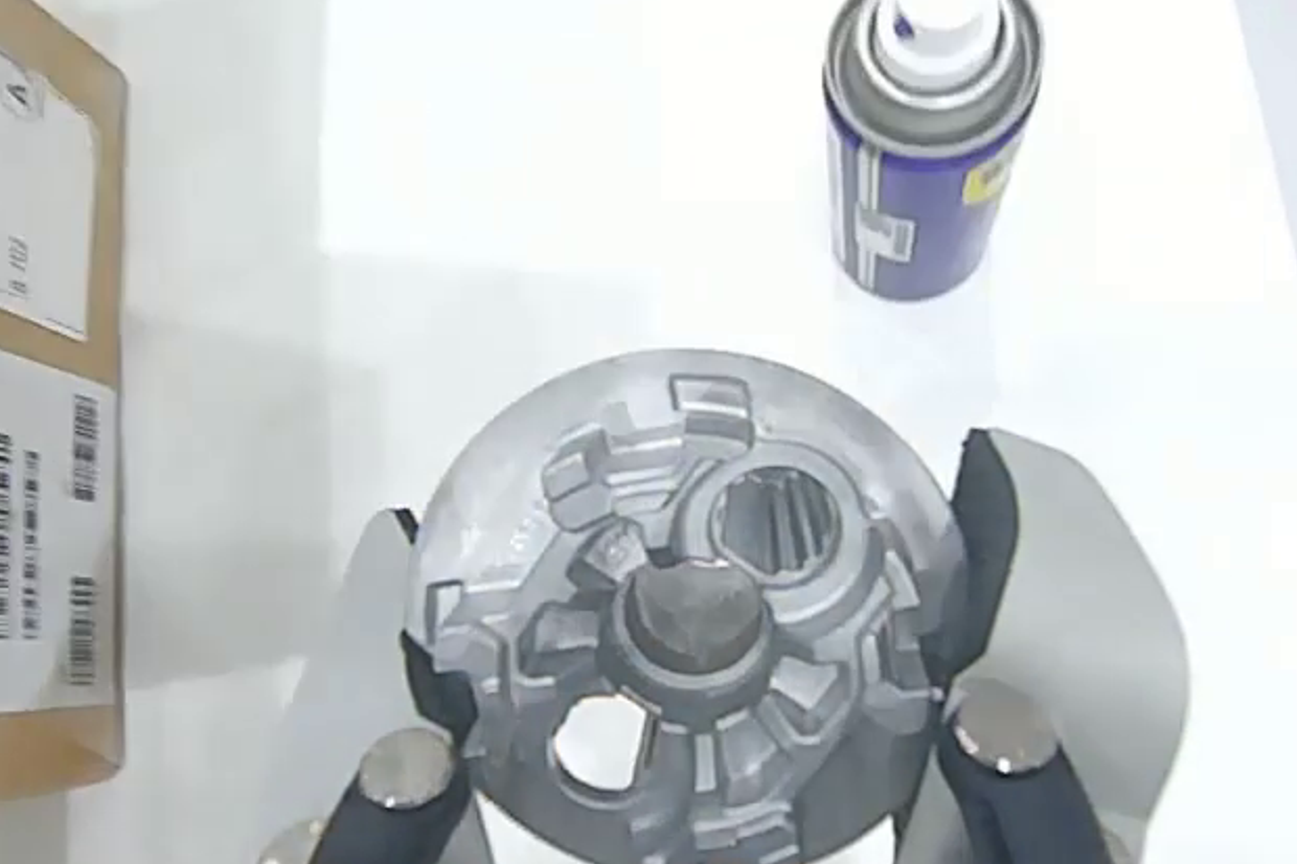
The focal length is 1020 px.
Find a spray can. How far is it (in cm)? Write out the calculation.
Location: (921, 157)
Edges: (829, 127), (1028, 127)
Apparent size = 1028 - 829 = 199 px
Actual size ≈ 4.1 cm
Distance = focal length × actual size / apparent size = 1020 × 4.1 / 199 = 21.0 cm
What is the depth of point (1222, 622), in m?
0.27
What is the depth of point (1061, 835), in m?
0.07
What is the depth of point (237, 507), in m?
0.31
